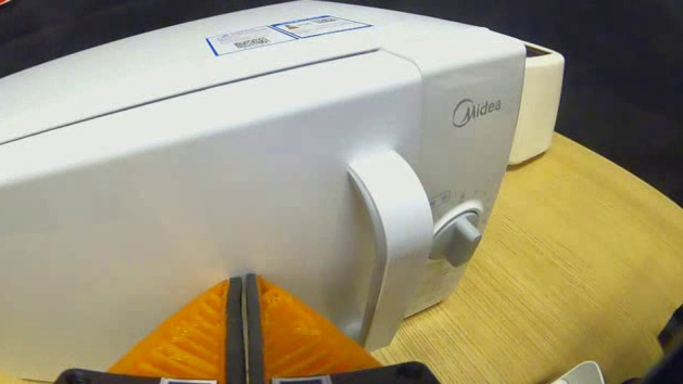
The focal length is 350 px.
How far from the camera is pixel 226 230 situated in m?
0.119

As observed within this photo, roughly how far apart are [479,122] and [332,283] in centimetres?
11.1

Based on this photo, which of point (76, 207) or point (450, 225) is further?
point (450, 225)

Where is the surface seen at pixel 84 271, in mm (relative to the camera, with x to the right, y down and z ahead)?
(-94, 40, 104)

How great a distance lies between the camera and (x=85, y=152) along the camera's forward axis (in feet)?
0.265

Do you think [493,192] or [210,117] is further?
[493,192]

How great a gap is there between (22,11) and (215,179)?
1.910ft

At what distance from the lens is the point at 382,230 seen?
4.70 inches

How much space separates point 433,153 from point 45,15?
0.604 meters

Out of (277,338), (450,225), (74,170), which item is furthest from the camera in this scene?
(450,225)

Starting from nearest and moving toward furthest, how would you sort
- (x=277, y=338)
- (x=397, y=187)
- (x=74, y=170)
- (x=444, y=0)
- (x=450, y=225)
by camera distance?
1. (x=74, y=170)
2. (x=277, y=338)
3. (x=397, y=187)
4. (x=450, y=225)
5. (x=444, y=0)

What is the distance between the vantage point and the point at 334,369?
0.299 feet

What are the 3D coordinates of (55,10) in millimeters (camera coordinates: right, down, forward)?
(-434, -321, 332)

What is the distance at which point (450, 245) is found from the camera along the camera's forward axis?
0.666 ft

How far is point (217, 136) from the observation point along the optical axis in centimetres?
9.5

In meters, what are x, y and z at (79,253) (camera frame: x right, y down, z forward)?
(-0.090, 0.030, 0.098)

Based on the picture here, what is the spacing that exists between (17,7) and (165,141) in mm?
577

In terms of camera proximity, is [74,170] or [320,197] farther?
[320,197]

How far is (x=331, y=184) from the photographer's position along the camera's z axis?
128 millimetres

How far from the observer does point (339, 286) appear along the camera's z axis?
0.175 m

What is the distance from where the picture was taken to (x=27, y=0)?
0.292 meters

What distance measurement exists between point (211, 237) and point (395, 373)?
3.24 inches

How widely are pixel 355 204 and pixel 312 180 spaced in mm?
27
